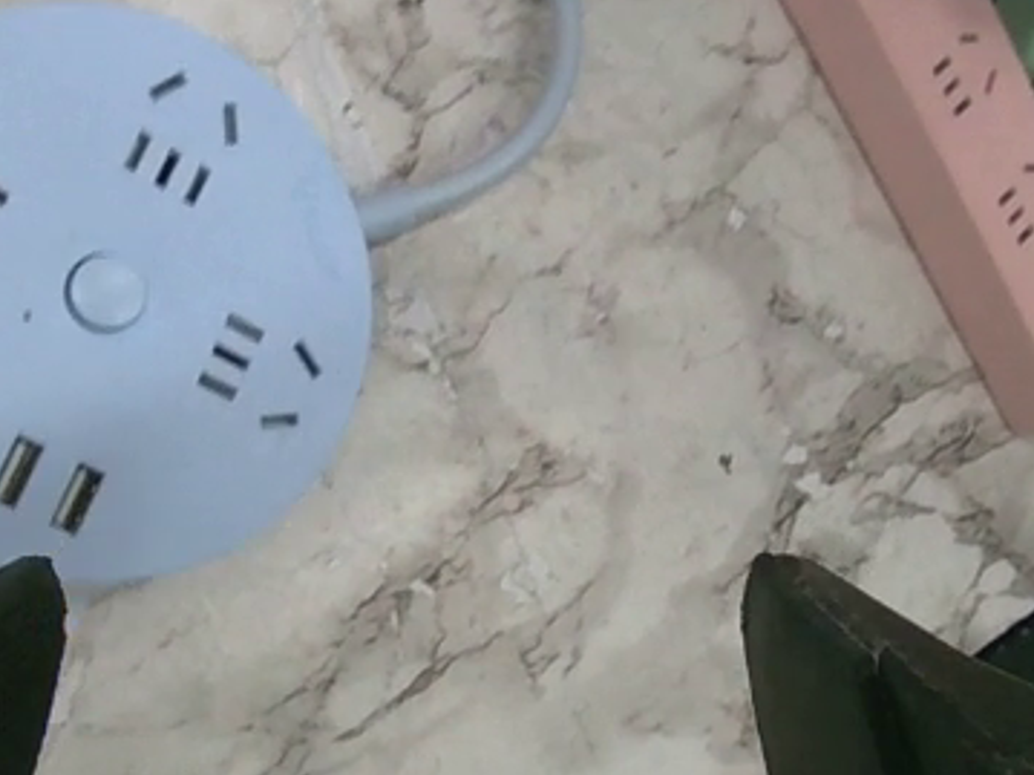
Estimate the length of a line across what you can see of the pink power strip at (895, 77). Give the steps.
Actual span: about 4.9 cm
Edges: (840, 107), (998, 23)
Span in pixels = sqrt((998 - 840)^2 + (107 - 23)^2) = 179 px
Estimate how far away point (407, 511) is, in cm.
29.2
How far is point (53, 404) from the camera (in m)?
0.23
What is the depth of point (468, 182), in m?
0.28
